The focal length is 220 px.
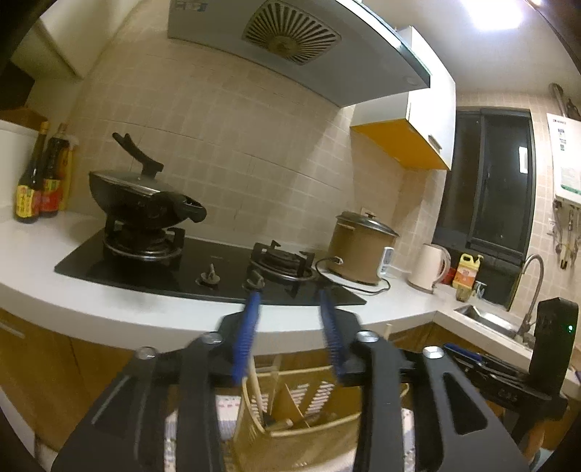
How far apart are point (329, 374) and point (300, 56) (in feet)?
3.018

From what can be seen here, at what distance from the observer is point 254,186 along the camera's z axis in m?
0.864

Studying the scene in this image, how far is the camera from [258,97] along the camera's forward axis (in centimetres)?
76.3

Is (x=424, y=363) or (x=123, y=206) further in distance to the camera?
(x=123, y=206)

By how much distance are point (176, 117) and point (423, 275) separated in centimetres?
128.7

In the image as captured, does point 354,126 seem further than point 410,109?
Yes

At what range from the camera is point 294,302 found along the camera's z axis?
1.505 feet

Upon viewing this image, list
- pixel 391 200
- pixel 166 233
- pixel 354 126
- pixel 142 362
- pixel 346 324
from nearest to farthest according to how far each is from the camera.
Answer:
pixel 142 362 < pixel 346 324 < pixel 166 233 < pixel 354 126 < pixel 391 200

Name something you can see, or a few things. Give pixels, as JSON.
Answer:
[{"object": "sink", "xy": [483, 320]}, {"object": "caddy", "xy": [298, 418]}]

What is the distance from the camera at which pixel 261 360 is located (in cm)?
33.7

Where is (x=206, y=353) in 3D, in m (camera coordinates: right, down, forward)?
(-0.030, 0.041, 0.069)

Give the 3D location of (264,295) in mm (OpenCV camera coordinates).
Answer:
(-53, 111, 448)

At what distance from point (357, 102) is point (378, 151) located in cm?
36.7

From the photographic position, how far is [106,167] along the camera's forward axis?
1.853ft

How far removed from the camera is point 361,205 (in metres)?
1.162

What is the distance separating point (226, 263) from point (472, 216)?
1.469 meters

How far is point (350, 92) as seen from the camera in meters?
0.777

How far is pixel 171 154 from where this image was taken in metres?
0.680
